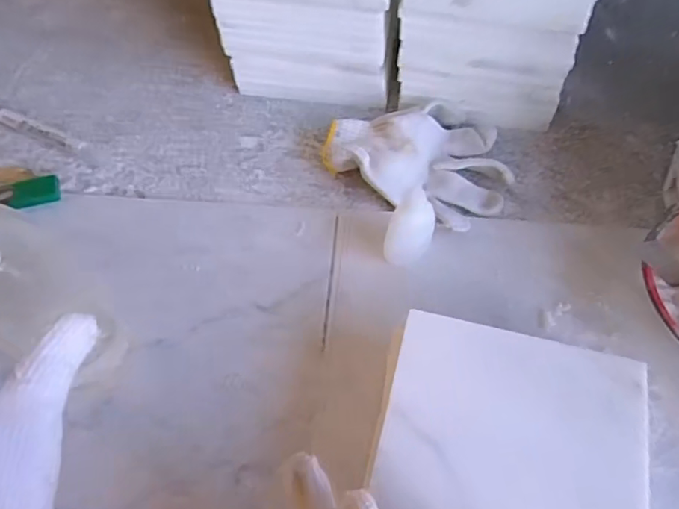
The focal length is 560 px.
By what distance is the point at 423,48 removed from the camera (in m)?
0.509

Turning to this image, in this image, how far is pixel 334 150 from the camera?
0.510 metres

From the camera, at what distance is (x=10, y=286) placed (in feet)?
1.160

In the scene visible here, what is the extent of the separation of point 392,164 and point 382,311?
14.0cm

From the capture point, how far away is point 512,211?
507 mm

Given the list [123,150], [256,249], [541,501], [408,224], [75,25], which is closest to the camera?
[541,501]

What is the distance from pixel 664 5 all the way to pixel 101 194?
67.7 centimetres

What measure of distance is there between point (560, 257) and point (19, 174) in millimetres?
490

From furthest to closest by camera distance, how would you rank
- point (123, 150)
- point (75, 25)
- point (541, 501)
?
point (75, 25)
point (123, 150)
point (541, 501)

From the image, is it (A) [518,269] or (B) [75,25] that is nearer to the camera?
(A) [518,269]

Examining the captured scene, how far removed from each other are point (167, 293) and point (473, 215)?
0.267 m

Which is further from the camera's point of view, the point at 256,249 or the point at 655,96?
the point at 655,96

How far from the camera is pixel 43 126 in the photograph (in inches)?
21.91

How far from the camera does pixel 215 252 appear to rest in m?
0.476

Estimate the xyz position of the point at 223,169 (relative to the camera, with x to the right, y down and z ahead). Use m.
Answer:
(-0.108, -0.080, 0.537)

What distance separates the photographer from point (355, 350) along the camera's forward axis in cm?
42.1

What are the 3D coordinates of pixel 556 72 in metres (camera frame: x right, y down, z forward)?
(0.197, -0.164, 0.500)

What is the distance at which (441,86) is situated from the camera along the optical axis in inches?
21.28

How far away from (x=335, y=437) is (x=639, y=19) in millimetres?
611

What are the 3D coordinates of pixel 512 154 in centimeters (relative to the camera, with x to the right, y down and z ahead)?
(16.9, -9.8, 54.0)

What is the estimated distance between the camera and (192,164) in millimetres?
541

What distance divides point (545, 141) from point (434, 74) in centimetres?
12.9

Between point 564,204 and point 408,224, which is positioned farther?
point 564,204
